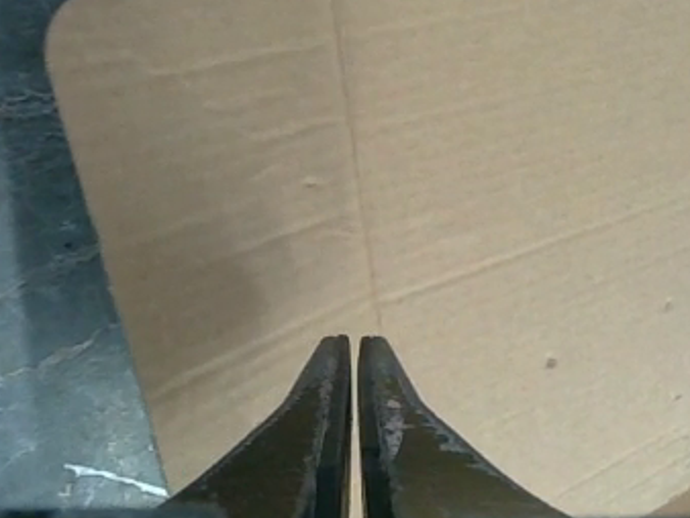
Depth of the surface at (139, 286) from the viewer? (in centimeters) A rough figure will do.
It's roughly 17 cm from the lens.
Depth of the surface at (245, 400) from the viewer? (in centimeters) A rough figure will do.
It's roughly 19 cm from the lens.
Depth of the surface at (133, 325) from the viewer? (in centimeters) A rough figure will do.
It's roughly 18 cm from the lens.
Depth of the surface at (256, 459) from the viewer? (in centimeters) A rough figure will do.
It's roughly 9 cm from the lens.
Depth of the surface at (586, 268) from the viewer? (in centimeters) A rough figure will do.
It's roughly 22 cm from the lens.
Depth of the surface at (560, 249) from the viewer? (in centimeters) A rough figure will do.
It's roughly 21 cm from the lens.
